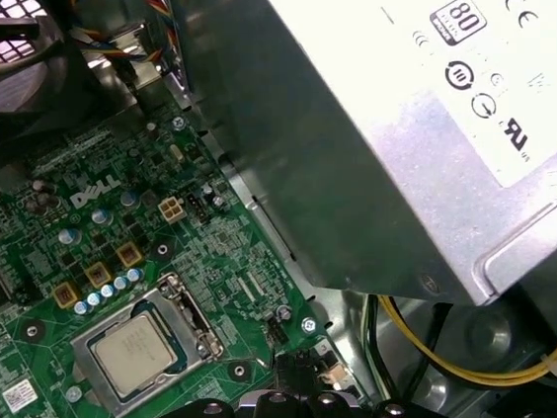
Given pixel x=421, y=159 and pixel x=113, y=378, return the one closer to the camera. Answer in a sentence.
Comparing how far pixel x=421, y=159 and pixel x=113, y=378 are from the camera, the nearer is pixel x=421, y=159.
Calculate the distance from the white label near x=489, y=78 to pixel x=375, y=8. Answer in a sentence.
The direct distance between the white label near x=489, y=78 and pixel x=375, y=8 works out to 2.9 cm.
What's the distance to the white label near x=489, y=78 from the camera position? Answer in a sentence.
The white label near x=489, y=78 is at a depth of 8.5 cm.
Determine the distance from pixel x=424, y=292 to pixel x=421, y=159. Answer in a sentence.
As the crow flies, pixel x=424, y=292 to pixel x=421, y=159 is 3.4 cm.
